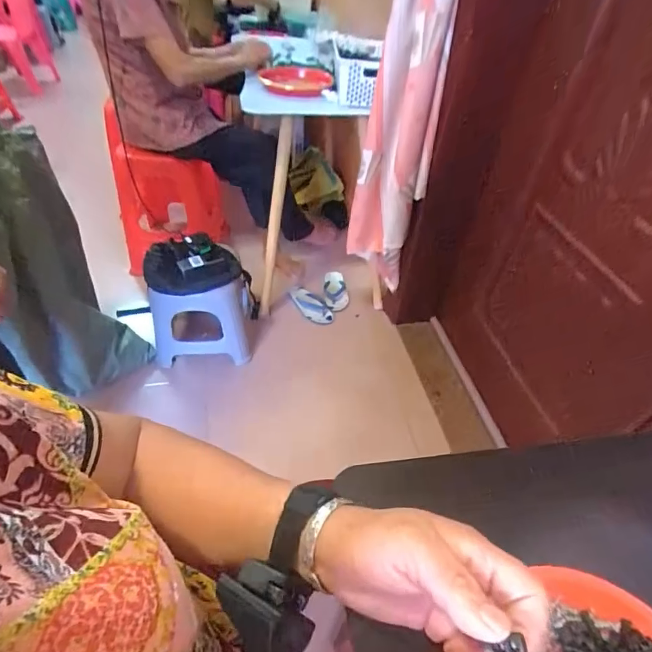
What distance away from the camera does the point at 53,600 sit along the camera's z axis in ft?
0.572

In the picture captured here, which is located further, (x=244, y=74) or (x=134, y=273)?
(x=134, y=273)

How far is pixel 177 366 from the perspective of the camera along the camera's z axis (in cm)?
145.7

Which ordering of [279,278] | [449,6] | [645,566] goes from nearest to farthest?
[645,566], [449,6], [279,278]

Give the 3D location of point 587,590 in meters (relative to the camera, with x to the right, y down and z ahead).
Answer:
(0.195, 0.198, 0.304)

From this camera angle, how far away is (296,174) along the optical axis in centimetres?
224.9

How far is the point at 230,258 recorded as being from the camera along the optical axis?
1320 mm

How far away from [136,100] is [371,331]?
41.77 inches

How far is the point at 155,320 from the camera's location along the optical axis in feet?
4.339

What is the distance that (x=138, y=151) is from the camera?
4.604 ft

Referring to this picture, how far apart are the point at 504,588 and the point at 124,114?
5.108 feet

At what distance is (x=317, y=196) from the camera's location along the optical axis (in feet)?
7.309

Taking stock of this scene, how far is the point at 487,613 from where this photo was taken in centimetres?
19.2

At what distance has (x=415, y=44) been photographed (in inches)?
41.15

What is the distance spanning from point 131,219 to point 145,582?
163.0 centimetres

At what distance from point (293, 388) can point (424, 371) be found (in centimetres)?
47.9

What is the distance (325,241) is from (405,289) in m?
0.452

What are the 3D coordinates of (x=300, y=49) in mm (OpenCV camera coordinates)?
(-93, -1008, 1568)

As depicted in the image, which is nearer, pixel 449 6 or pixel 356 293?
pixel 449 6

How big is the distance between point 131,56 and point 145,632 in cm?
139.5

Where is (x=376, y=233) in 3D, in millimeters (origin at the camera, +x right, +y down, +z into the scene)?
(170, -308, 1424)

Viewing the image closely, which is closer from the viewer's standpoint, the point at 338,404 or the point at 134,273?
the point at 338,404

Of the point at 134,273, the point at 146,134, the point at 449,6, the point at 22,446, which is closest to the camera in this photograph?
the point at 22,446
